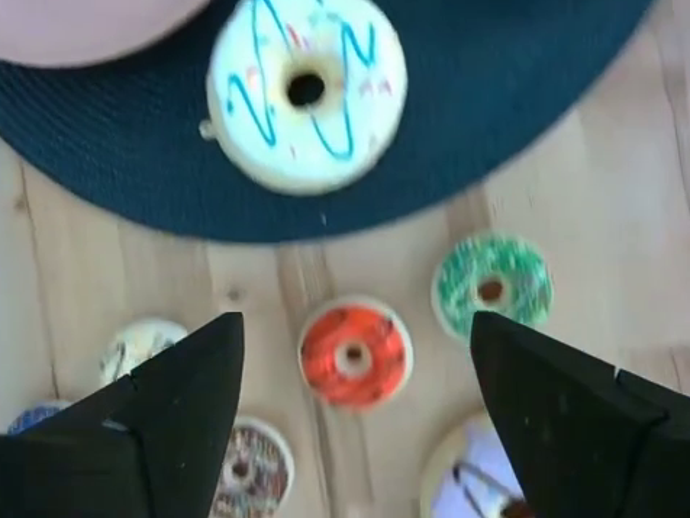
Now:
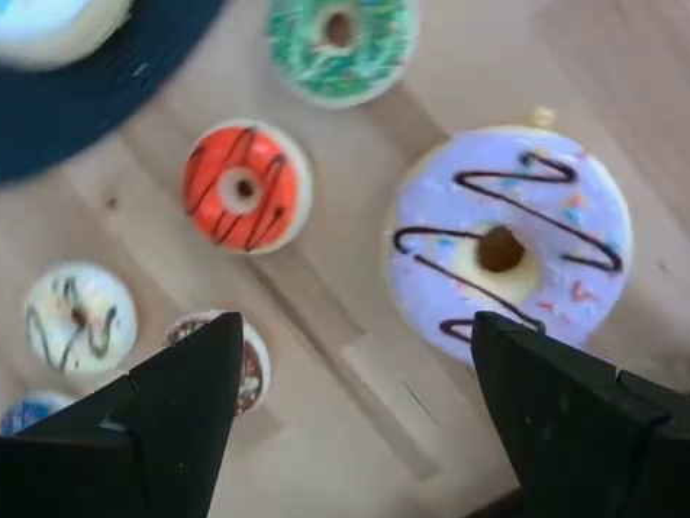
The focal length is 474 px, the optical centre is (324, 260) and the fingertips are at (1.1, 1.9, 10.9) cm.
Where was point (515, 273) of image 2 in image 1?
out of view
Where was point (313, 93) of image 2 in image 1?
[451, 328]
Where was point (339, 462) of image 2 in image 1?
out of view
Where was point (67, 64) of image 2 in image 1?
[266, 181]
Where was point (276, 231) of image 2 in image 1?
[363, 403]
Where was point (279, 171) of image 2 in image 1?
[393, 366]
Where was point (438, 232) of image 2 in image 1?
[491, 482]
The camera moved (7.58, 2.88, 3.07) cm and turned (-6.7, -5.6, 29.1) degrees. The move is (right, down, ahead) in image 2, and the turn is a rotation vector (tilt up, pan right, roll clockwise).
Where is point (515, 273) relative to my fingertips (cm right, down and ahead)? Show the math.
Match in image 1: out of view, so can't triangulate
Estimated depth: about 16.1 cm
Right of the camera = (x - centre x) * depth / focal length = (515 - 324) * 16.1 / 474 = 6.5 cm
Down from the camera = (y - centre y) * depth / focal length = (273 - 260) * 16.1 / 474 = 0.4 cm
Offset = (right, down, depth) - fingertips = (6.5, 0.4, 16.1) - (1.1, 1.9, 10.9) = (5.4, -1.5, 5.2) cm
Between the fingers? no
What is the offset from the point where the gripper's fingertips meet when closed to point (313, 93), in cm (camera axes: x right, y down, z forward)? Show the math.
Match in image 1: (451, 328)
Lens distortion: small
Without the rotation = (451, 328) rotated by (6.7, 5.6, -29.1) degrees = (504, 192)
Disparity in x = 504 - 313 = 191 px
Pixels from centre = 504 - 324 = 180 px
Depth = (focal length * move right - pixels from centre * move ahead) / disparity = (474 * 7.58 - 180 * 3.07) / 191 = (3592.92 - 552.6) / 191 = 3040.32 / 191 = 15.9 cm
Right of the camera = (x - centre x) * depth / focal length = (313 - 324) * 15.9 / 474 = -0.4 cm
Down from the camera = (y - centre y) * depth / focal length = (93 - 260) * 15.9 / 474 = -5.6 cm
Offset = (right, down, depth) - fingertips = (-0.4, -5.6, 15.9) - (1.1, 1.9, 10.9) = (-1.5, -7.5, 5.0) cm
Between the fingers? no
